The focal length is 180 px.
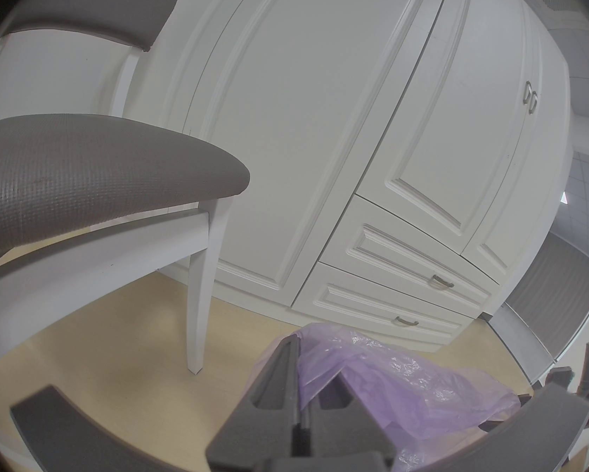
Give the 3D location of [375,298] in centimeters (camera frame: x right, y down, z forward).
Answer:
(23.8, 18.2, 49.0)

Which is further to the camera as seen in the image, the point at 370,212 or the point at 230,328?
the point at 230,328

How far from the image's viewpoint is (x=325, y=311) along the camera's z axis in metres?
0.52

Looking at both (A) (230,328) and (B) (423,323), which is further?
(B) (423,323)

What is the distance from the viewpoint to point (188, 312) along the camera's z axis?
0.775 feet

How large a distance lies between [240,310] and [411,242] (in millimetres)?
532

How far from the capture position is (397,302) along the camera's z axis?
0.50 metres

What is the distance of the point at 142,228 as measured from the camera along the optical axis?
10.7cm

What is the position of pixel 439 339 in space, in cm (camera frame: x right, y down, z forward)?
(63.2, 44.3, 58.2)

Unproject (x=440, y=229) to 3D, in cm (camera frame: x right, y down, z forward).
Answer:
(38.0, -2.2, 39.4)

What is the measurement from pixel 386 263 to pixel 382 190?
0.19 metres

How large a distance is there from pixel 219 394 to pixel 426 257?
2.023ft

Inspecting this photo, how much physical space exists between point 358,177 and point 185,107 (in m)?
0.41

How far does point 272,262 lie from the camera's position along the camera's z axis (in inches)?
18.00

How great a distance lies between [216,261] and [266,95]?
32.3cm

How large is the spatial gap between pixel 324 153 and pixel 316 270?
277 millimetres

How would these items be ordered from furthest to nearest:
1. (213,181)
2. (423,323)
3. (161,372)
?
(423,323)
(161,372)
(213,181)

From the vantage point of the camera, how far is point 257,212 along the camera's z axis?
406 mm

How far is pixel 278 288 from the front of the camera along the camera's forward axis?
1.611ft

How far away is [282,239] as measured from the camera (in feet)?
1.41

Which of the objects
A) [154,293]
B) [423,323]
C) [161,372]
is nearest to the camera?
[161,372]

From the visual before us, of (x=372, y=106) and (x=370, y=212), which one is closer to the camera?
(x=372, y=106)

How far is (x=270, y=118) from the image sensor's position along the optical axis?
0.33 meters
